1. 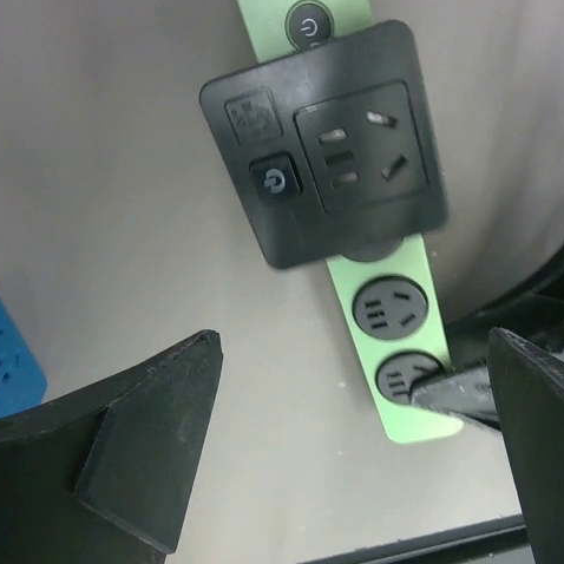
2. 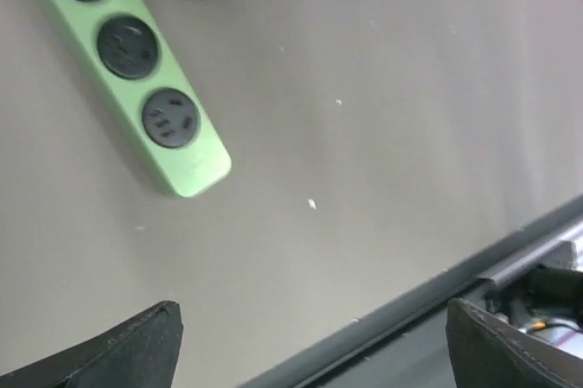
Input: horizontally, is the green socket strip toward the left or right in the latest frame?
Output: left
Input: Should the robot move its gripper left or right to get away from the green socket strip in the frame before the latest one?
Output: left
